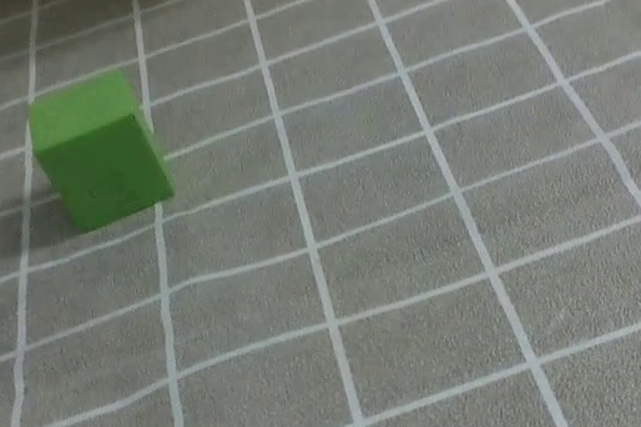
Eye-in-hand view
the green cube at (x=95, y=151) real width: 3.7 centimetres
